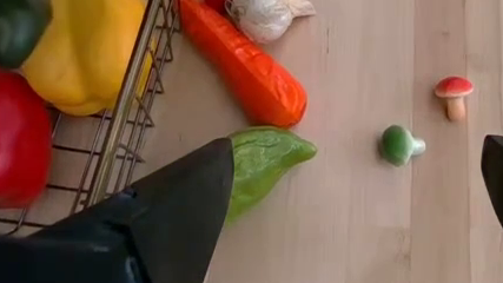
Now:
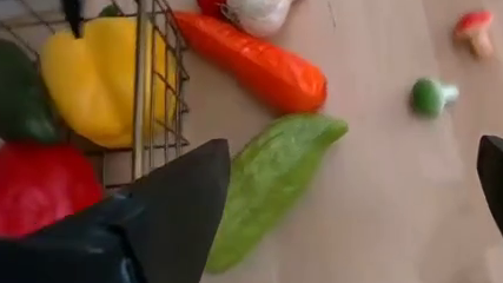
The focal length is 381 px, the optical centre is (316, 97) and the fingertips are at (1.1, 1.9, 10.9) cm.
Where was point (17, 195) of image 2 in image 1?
out of view
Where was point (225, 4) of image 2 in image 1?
[230, 0]
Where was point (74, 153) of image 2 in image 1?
[36, 103]
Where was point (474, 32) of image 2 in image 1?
[452, 97]
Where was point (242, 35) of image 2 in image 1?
[238, 35]
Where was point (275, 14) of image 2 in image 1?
[276, 25]
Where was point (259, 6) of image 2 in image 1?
[264, 13]
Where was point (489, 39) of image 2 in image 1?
[464, 107]
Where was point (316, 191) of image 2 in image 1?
[268, 206]
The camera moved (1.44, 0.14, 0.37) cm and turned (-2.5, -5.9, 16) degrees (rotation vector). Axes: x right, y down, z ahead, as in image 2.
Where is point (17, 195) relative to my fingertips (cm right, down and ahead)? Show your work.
In image 1: out of view, so can't triangulate
Depth by eye ≈ 21.1 cm
Right of the camera ≈ -16.8 cm
Down from the camera ≈ 5.5 cm
Offset = (right, down, depth) − fingertips = (-16.8, 5.5, 21.1) − (1.1, 1.9, 10.9) = (-17.9, 3.6, 10.2) cm
Between the fingers? no
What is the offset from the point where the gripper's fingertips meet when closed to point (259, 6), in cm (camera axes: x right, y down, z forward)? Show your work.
In image 1: (264, 13)
Lens distortion: small
Corrected for the turn = (264, 13) rotated by (2.5, 5.9, -16) degrees = (279, 9)
Parallax in x = 279 − 259 = 20 px
Pixels from centre = 279 − 316 = -37 px
Depth = (focal length × move right − pixels from centre × move ahead) / parallax = (381 × 1.44 − (-37) × 0.37) / 20 = (548.64 − (-13.69)) / 20 = 562.33 / 20 = 28.1 cm
Right of the camera = (x − centre x) × depth / focal length = (259 − 316) × 28.1 / 381 = -4.2 cm
Down from the camera = (y − centre y) × depth / focal length = (6 − 97) × 28.1 / 381 = -6.7 cm
Offset = (right, down, depth) − fingertips = (-4.2, -6.7, 28.1) − (1.1, 1.9, 10.9) = (-5.3, -8.6, 17.2) cm
Between the fingers? no
